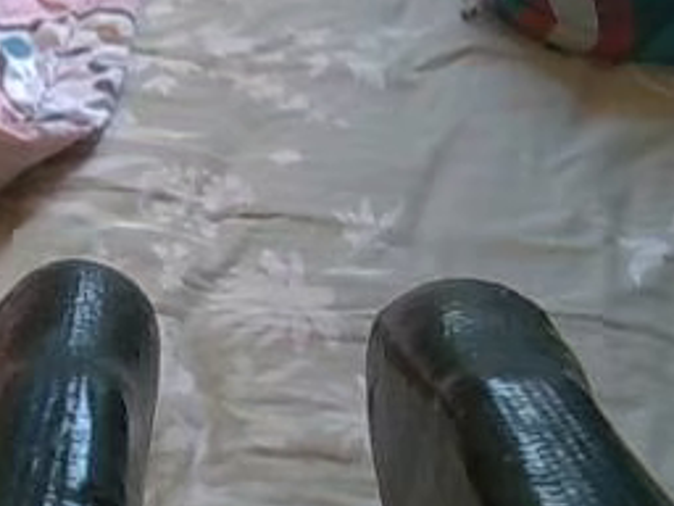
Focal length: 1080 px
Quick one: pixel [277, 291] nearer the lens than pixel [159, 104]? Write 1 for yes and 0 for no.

1

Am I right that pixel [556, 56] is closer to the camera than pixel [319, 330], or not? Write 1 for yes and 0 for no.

0

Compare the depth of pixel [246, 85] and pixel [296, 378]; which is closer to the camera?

pixel [296, 378]

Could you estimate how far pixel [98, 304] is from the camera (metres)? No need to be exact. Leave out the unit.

0.09

